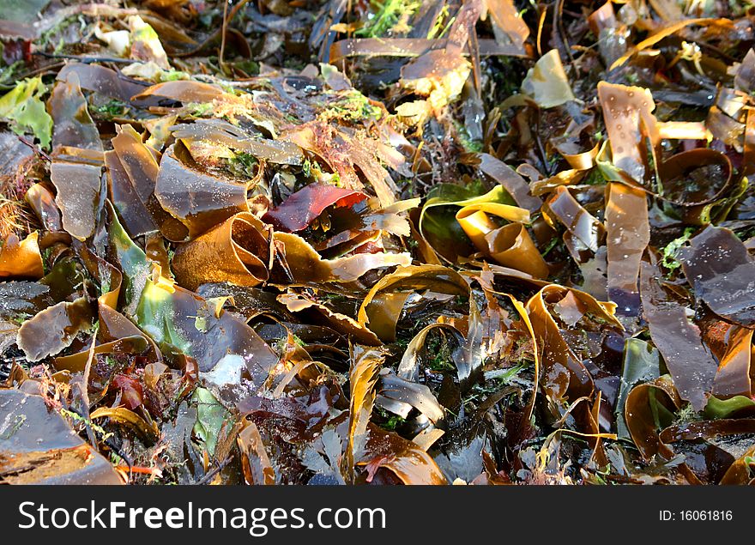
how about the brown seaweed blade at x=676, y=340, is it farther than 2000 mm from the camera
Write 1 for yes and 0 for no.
0
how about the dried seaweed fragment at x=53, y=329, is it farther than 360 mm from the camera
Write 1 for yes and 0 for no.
1
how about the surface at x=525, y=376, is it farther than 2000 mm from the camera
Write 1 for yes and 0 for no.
0
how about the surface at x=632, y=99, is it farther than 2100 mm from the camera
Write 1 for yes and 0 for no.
0
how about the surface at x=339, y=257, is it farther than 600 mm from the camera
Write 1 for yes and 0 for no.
1
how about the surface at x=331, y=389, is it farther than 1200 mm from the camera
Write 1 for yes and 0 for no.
0
